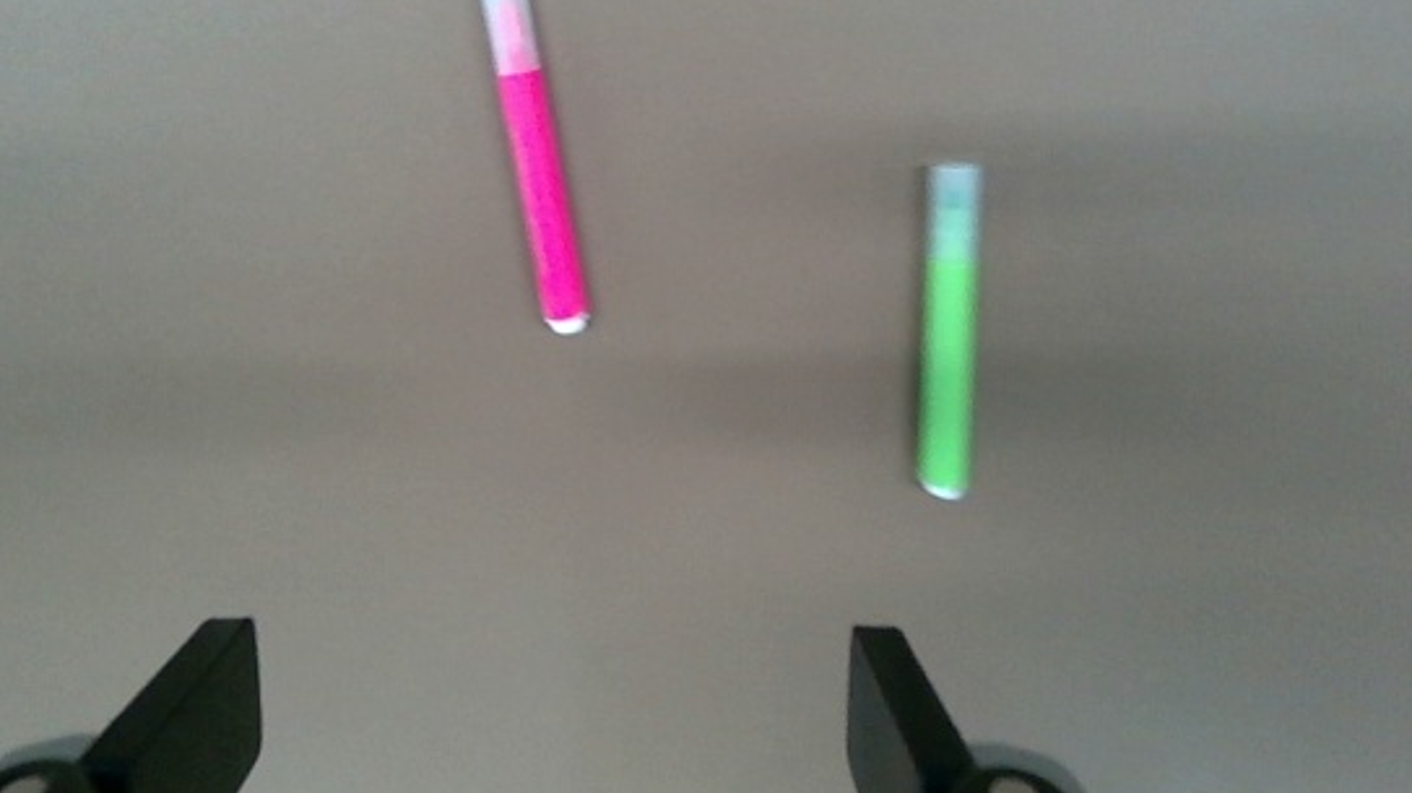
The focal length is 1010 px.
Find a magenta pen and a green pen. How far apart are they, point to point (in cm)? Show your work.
Magenta pen: at (529, 118), depth: about 36.0 cm
Green pen: at (950, 183), depth: about 36.7 cm
Difference in the image plane: about 15.5 cm
Depth difference = 36.7 - 36.0 = 0.7 cm
Total distance = sqrt(difference in the image plane^2 + depth difference^2) = sqrt(15.5^2 + 0.7^2) = 15.5 cm
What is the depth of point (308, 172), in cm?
37.4
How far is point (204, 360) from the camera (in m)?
0.396
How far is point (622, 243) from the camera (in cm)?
38.0
